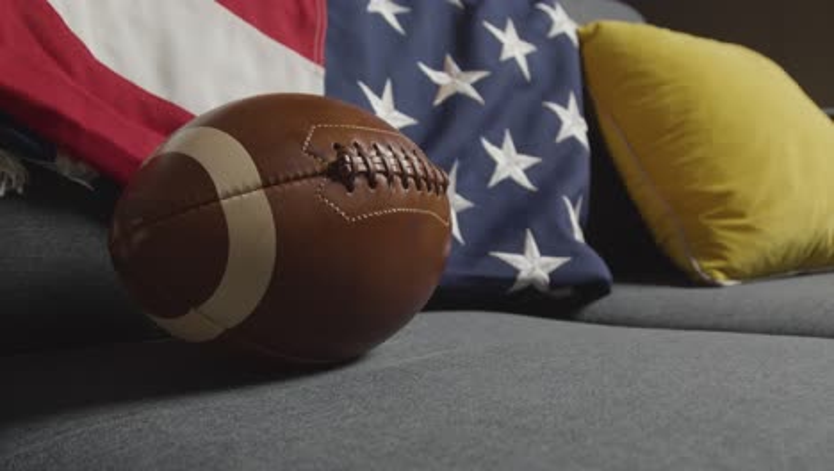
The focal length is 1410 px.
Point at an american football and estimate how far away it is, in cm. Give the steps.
Position in the image: (284, 231)
Endpoints: (113, 234), (448, 223)
Span in the image = √((448 - 113)² + (234 - 223)²) = 335 px
Physical span ≈ 23.0 cm
Distance from the camera = focal length · physical span / span in the image = 1410 · 23.0 / 335 = 96.8 cm
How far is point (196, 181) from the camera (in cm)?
94.9
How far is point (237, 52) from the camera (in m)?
1.281
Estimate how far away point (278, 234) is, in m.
0.946
